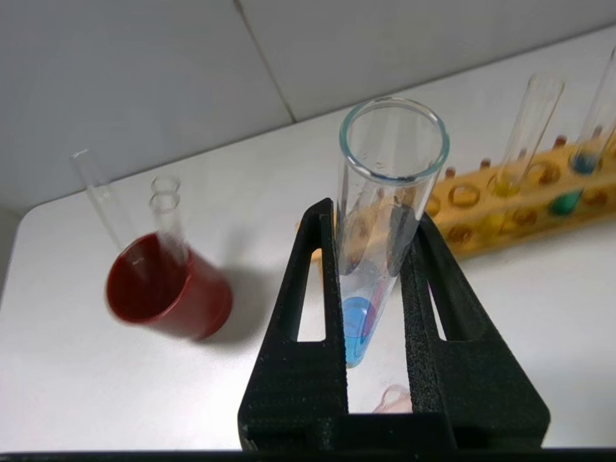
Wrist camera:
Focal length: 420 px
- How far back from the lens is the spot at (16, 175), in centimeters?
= 52.4
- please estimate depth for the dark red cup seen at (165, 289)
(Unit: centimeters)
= 40.7
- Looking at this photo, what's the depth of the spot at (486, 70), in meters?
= 0.463
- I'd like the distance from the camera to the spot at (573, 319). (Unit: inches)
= 12.9
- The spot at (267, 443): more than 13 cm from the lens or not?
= Nope.
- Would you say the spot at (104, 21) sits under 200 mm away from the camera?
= Nope.
